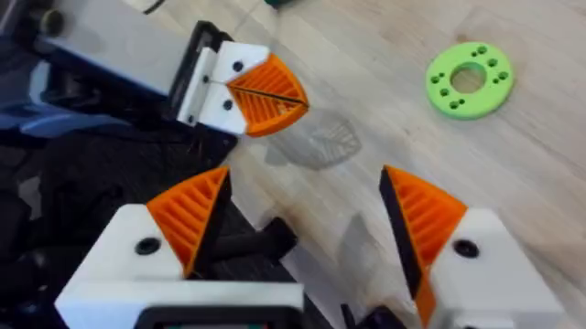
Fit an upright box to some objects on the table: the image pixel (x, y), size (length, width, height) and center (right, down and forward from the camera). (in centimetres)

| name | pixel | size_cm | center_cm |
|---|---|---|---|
| green plastic ring | [499, 76] | [8.7, 8.7, 2.1] | [20.3, -9.4, 38.6] |

